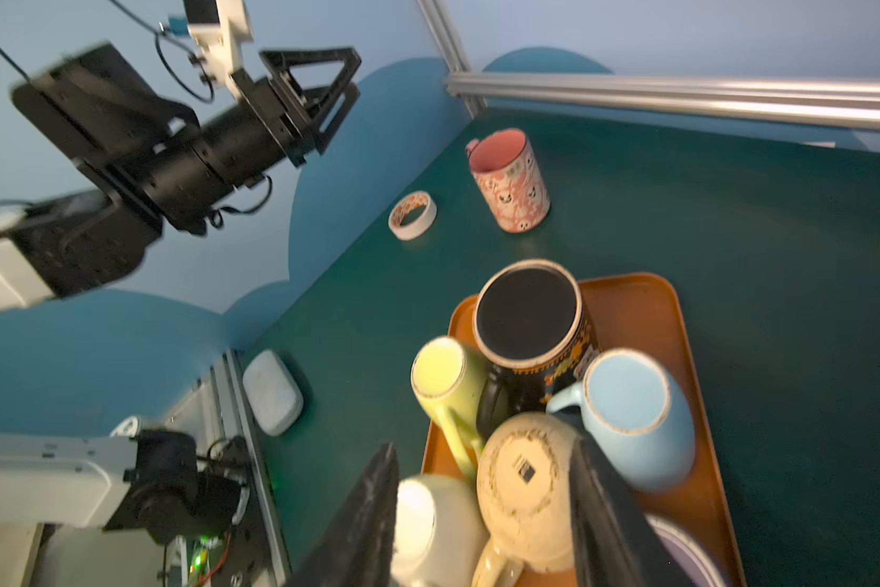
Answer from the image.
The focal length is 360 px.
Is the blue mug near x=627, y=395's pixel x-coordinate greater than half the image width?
yes

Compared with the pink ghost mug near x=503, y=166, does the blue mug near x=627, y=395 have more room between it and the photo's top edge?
yes

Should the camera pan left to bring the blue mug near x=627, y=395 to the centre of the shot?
no

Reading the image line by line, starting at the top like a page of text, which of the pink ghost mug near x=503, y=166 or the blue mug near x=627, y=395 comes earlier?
the pink ghost mug

